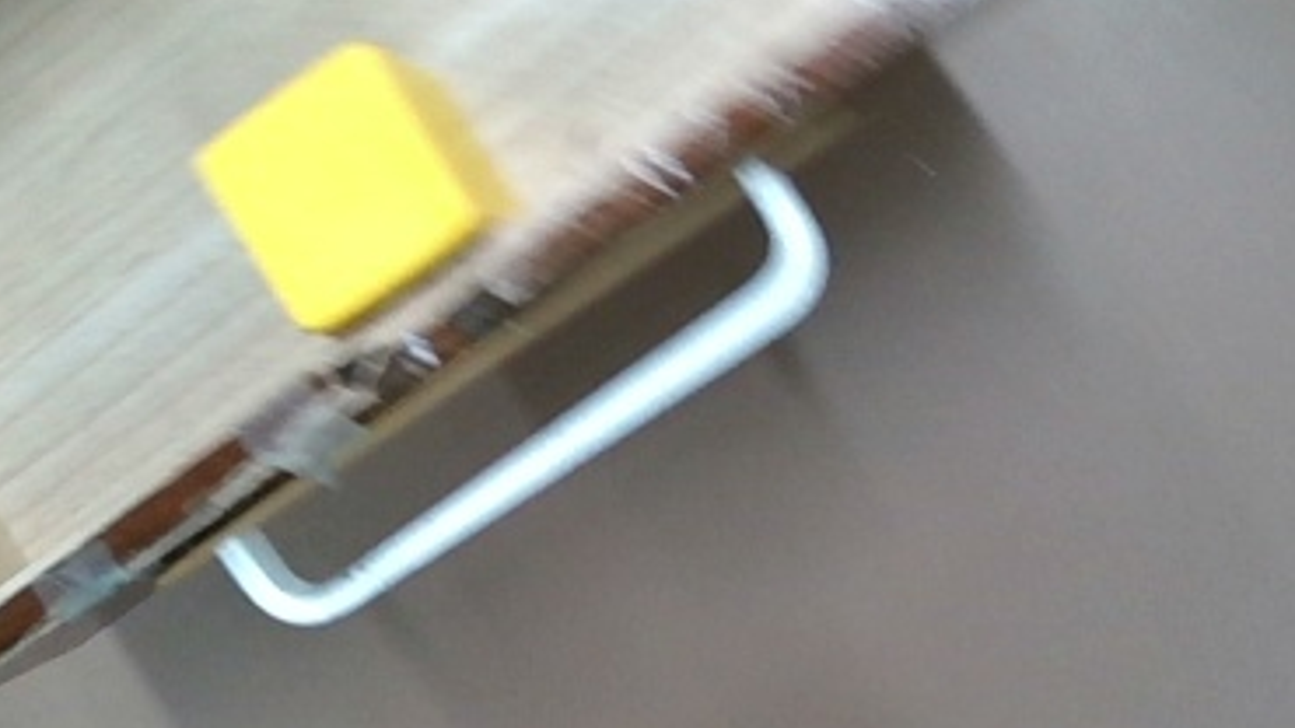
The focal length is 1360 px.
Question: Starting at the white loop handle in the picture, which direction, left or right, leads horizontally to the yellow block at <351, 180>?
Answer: left

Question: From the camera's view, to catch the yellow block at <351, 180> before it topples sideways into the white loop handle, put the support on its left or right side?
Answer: right

